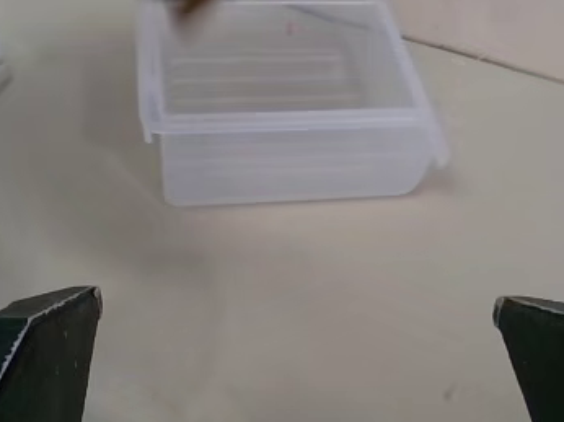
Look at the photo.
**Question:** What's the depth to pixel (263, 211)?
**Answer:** It's about 0.246 meters away.

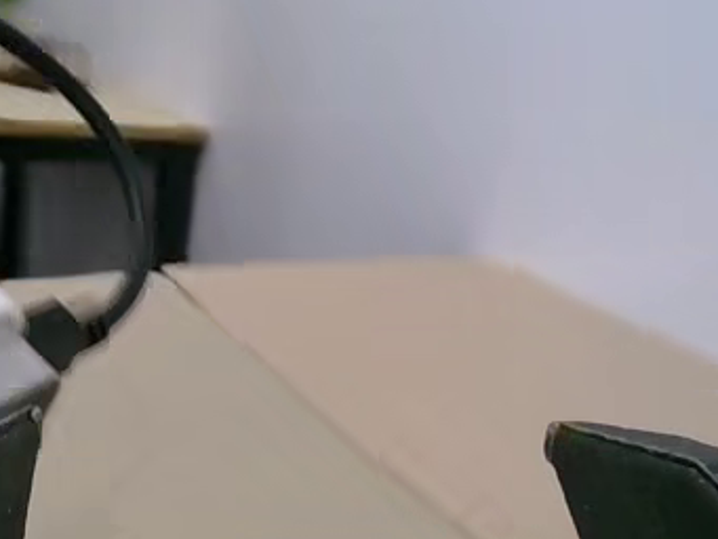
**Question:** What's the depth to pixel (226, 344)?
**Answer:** It's about 0.601 meters away.

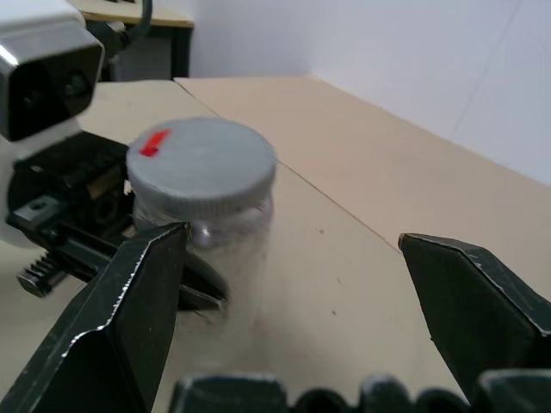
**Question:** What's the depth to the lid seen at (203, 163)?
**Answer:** It's about 0.118 meters away.

